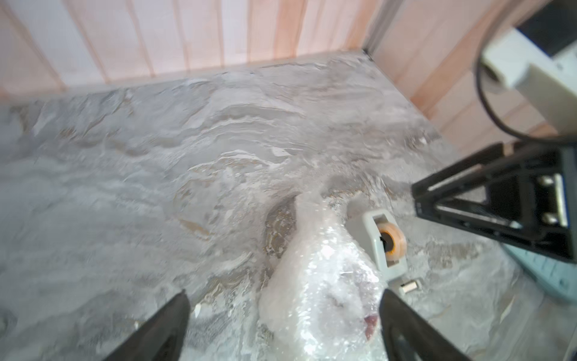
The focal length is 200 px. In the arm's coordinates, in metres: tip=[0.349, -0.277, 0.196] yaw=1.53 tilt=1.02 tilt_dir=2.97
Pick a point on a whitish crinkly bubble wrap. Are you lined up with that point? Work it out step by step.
Whitish crinkly bubble wrap: pixel (319, 301)
Spot straight below the gripper: (253, 306)
Error right in the picture: about 0.054 m
Error up in the picture: about 0.002 m
Picture right, in the arm's axes = (cos(yaw), sin(yaw)) = (cos(1.53), sin(1.53)) = (0.041, 0.999)
Picture up, in the arm's axes = (-sin(yaw), cos(yaw)) = (-0.999, 0.041)
Move = error right * picture right + error up * picture up = 0.054 * (0.041, 0.999) + 0.002 * (-0.999, 0.041) = (0.000, 0.054) m
New position = tip + move = (0.349, -0.277) + (0.000, 0.054) = (0.349, -0.223) m
Length of the move = sqrt(0.000^2 + 0.054^2) = 0.054 m
Lined up (within 0.02 m)? 0.054 >= 0.02, so no
